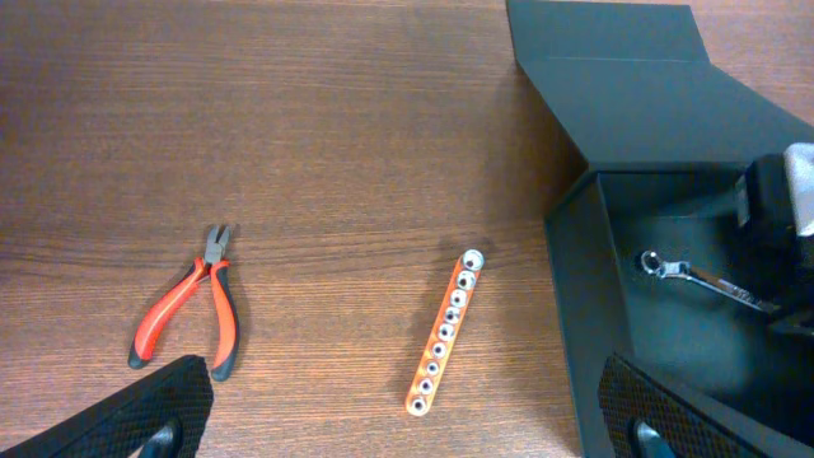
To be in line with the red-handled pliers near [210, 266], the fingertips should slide 14 cm left.
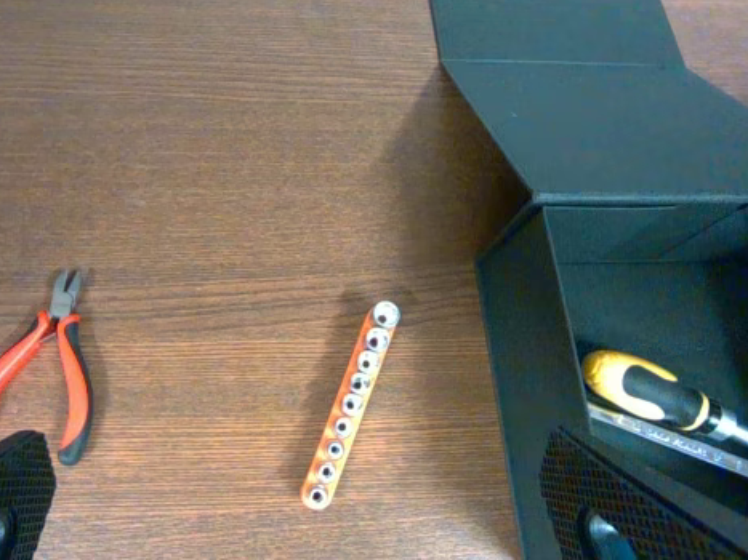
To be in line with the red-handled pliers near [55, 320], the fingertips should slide 14 cm left.
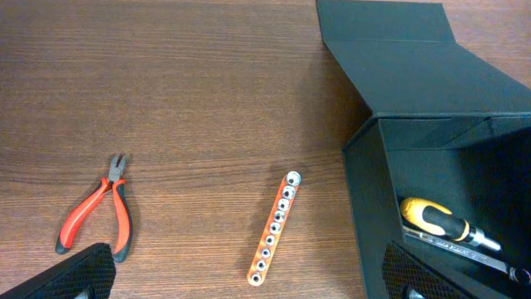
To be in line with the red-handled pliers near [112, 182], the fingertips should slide 14 cm left.
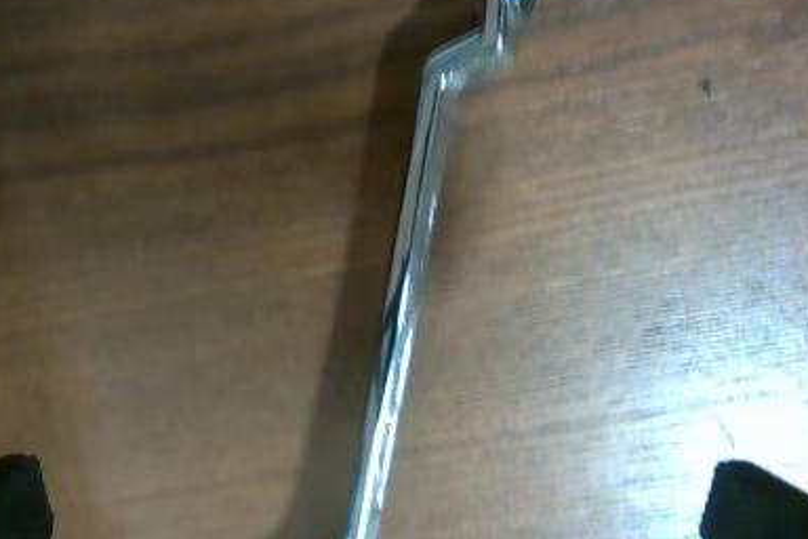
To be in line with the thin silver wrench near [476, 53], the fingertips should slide 2 cm right.
